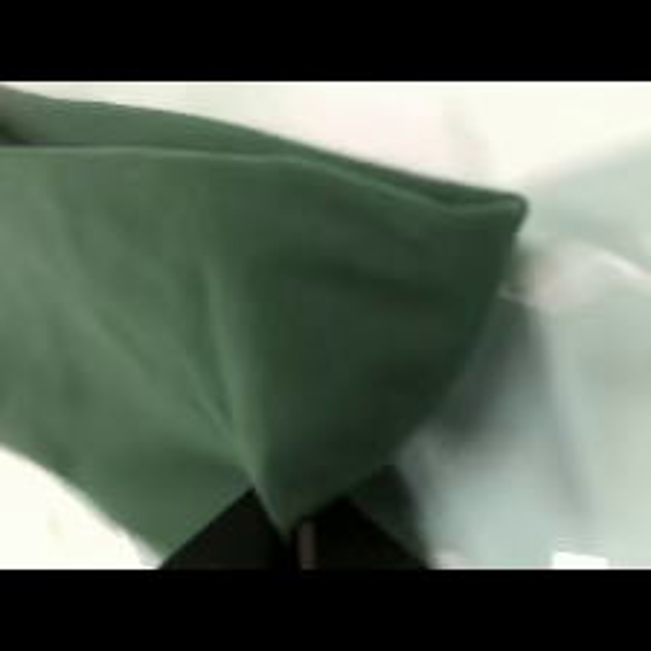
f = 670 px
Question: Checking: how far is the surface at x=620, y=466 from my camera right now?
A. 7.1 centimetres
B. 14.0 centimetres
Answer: B

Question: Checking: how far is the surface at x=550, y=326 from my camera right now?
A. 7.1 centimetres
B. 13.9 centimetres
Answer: B

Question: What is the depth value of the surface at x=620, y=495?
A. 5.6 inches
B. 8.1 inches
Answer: A

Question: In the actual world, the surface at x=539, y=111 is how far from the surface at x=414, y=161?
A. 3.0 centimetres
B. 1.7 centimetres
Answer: A

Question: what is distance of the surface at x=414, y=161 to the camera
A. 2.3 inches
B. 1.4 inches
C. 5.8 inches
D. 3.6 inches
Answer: C

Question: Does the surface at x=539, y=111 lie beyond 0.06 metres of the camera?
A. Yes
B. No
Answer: A

